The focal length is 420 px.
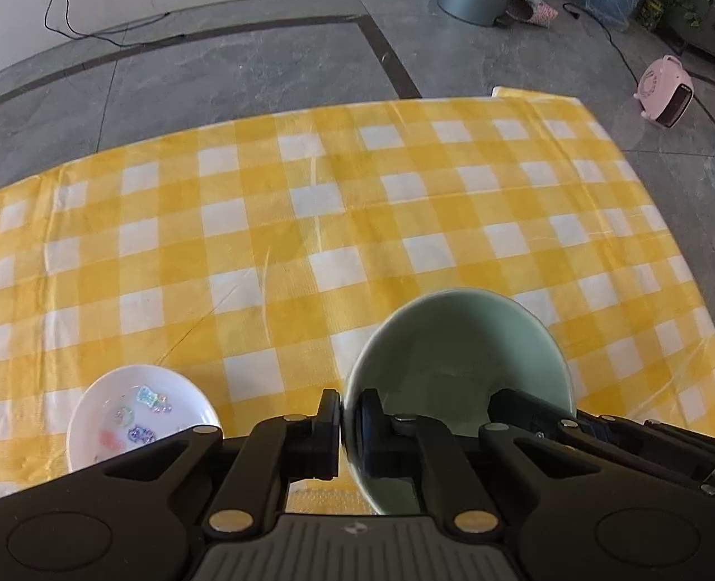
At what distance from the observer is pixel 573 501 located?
6.0 centimetres

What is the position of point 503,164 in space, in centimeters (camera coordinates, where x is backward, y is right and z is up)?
(-33.5, 12.6, 10.9)

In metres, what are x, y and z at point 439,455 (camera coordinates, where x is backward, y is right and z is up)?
(-0.085, 0.018, -0.036)

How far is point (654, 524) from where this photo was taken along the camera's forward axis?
0.160ft

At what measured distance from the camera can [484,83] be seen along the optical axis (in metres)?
1.058

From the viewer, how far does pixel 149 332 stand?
23.9 cm

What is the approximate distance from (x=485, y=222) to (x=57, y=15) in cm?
151.5

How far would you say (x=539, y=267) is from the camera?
29.3 centimetres

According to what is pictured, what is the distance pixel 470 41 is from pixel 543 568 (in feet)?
4.765

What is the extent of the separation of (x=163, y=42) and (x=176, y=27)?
0.313ft

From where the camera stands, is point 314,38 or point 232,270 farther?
point 314,38

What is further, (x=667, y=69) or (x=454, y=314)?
(x=667, y=69)

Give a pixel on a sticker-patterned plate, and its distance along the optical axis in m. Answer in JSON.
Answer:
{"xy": [144, 416], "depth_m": 0.214}

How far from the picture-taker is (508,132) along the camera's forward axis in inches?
13.98

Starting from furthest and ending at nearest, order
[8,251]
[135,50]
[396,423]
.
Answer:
1. [135,50]
2. [8,251]
3. [396,423]

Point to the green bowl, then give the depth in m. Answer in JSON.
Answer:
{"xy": [457, 352], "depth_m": 0.182}

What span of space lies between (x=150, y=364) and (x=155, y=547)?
20.6cm

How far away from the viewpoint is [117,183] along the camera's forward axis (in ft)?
0.930

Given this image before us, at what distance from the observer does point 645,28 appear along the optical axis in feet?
5.442
